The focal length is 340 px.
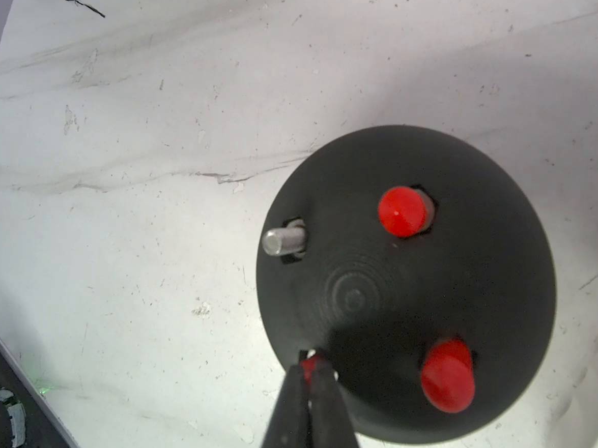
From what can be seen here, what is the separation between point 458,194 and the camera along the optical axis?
0.338ft

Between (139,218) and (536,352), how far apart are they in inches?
11.58

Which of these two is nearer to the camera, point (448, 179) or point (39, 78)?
point (448, 179)

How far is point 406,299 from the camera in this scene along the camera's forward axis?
0.323ft

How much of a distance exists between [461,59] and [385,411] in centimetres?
18.2

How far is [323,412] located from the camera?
0.259 ft

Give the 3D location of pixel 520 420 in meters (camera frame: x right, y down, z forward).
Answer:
(0.117, 0.095, 0.188)

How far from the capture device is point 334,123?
0.23 metres

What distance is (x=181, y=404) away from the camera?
0.29 meters

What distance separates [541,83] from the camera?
17.7cm

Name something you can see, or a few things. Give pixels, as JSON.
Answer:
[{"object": "red sleeve", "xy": [311, 367]}]

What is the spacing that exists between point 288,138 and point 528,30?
0.15 m

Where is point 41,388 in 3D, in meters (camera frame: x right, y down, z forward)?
(-0.254, 0.150, 0.362)

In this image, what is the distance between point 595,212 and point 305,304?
162 millimetres

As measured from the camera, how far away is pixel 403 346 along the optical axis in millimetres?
100

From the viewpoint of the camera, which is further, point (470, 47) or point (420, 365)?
point (470, 47)

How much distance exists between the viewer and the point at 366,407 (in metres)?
0.11

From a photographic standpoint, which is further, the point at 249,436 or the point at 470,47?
the point at 249,436
